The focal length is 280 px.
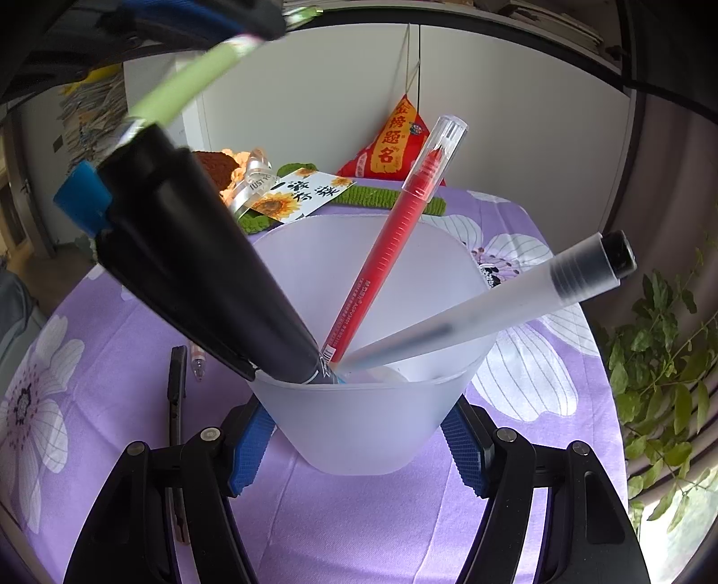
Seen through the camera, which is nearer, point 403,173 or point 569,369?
point 569,369

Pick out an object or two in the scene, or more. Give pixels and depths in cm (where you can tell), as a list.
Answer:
- black pen (175, 386): 13.9 cm
- red pen (395, 242): 8.8 cm
- frosted plastic cup (359, 431)
- black cap (619, 254)
- clear pen (197, 361)

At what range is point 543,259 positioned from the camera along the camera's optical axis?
0.23 meters

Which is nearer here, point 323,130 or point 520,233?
point 520,233

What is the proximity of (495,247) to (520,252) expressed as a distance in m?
0.03

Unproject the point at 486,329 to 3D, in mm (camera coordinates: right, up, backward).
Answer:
(29, -5, -57)

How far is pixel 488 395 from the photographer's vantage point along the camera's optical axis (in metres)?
0.14

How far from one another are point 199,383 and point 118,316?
5.38 inches

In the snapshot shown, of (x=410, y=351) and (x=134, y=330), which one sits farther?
(x=134, y=330)

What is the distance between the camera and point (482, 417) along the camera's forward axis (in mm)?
82

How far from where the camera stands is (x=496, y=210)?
314 mm

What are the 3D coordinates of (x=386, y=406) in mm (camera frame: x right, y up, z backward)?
(8, -25, -67)

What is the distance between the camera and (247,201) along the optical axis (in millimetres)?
243

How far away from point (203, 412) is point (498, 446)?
0.480ft

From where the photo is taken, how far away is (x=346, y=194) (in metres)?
0.29

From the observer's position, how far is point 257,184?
9.89 inches

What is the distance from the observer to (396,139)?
39.0 centimetres

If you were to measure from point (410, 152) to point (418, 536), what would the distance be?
45.6cm
